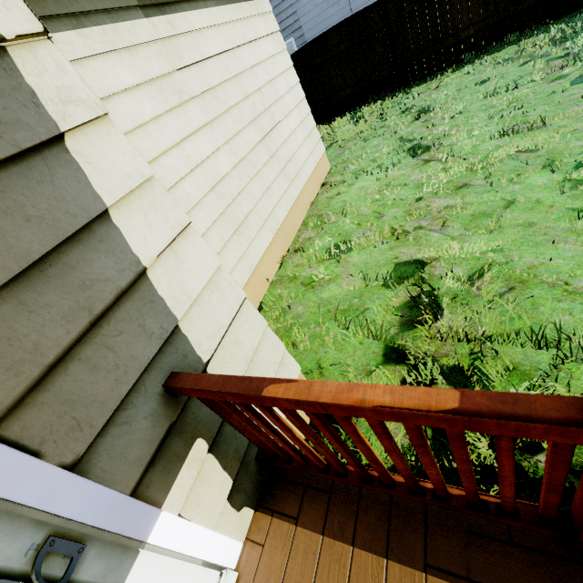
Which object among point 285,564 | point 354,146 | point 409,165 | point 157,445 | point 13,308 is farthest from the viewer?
point 354,146

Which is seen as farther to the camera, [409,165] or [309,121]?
[309,121]

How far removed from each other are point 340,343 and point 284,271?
1575mm

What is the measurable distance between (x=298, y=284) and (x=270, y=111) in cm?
266

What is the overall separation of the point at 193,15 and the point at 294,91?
2.22 meters

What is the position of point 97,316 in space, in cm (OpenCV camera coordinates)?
(-66, 9, 100)

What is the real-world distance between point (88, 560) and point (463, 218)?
3604 mm

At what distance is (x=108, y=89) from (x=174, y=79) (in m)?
0.80

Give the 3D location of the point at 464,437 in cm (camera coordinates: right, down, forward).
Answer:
(44, 37, 74)

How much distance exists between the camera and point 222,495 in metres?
1.37

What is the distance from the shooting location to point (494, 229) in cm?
273

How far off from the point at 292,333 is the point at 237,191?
182 centimetres

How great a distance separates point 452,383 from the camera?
6.24 ft

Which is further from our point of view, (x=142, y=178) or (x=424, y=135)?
(x=424, y=135)

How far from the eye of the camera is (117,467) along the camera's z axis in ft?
3.30

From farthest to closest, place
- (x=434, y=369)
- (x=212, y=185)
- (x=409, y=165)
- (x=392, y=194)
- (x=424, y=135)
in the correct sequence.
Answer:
(x=424, y=135), (x=409, y=165), (x=392, y=194), (x=212, y=185), (x=434, y=369)

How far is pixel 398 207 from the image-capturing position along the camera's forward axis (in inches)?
148

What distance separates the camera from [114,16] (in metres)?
2.35

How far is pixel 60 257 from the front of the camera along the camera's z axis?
0.94 meters

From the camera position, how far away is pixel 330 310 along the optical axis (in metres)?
2.93

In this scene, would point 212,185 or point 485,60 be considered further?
point 485,60

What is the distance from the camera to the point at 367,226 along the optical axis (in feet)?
12.3

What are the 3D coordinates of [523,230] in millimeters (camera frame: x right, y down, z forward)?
(2035, -532, 2559)
